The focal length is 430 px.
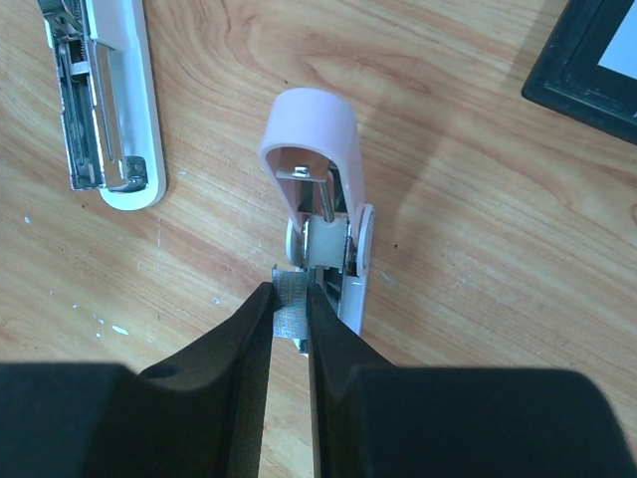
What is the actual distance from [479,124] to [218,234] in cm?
11.0

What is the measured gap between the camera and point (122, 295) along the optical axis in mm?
197

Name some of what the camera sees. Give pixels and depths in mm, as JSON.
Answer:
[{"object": "pink stapler", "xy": [318, 160], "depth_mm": 102}]

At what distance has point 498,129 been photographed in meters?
0.150

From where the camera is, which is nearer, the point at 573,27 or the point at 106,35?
the point at 573,27

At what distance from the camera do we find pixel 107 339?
203 mm

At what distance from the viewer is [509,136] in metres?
0.149

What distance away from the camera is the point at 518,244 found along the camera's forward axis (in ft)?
0.509

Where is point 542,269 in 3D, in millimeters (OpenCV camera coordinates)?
(80, 11, 155)

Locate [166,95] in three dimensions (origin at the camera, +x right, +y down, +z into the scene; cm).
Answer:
(-6.3, -6.0, 17.5)

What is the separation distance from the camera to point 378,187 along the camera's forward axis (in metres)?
0.162

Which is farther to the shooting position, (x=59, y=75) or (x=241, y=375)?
(x=59, y=75)

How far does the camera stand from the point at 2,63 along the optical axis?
7.48 inches

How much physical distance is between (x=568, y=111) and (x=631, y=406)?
110mm

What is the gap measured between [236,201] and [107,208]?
6.3cm

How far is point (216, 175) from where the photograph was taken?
0.176 m

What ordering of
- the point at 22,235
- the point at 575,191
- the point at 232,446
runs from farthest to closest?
the point at 22,235
the point at 575,191
the point at 232,446

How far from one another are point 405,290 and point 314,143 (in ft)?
0.297
